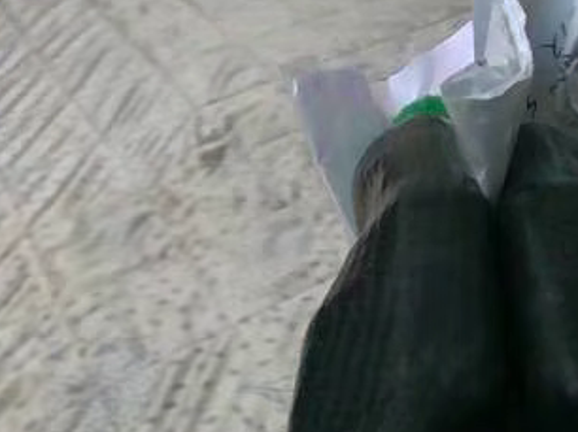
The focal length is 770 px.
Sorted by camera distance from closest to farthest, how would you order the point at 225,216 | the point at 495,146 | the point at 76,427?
the point at 495,146
the point at 76,427
the point at 225,216

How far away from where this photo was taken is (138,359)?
0.561 metres

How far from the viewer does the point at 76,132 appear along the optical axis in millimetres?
781

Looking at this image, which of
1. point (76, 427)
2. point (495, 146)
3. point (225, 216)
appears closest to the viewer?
point (495, 146)

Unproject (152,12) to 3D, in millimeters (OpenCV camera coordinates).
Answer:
(-167, -252, 958)

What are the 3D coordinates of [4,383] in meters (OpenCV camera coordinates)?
(-0.185, 0.109, 0.564)

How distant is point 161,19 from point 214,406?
56.3 centimetres

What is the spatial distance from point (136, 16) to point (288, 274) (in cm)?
49.4

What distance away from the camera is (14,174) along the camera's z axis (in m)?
0.744

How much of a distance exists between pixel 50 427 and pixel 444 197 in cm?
50.8

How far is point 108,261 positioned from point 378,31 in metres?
0.405

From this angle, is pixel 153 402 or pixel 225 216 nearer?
pixel 153 402

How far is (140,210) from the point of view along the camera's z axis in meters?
0.679

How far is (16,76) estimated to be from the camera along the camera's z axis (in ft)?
2.897

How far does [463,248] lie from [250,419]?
0.464 meters

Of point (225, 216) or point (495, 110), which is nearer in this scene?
point (495, 110)

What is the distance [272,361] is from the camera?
0.541 metres

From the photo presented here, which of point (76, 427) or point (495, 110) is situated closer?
point (495, 110)

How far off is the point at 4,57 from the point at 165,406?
1.800 ft

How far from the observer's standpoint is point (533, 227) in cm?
6.6

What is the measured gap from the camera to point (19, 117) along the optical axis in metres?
0.815

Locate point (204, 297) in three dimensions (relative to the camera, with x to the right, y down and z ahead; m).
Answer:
(-0.059, 0.058, 0.593)

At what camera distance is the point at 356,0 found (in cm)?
91.8
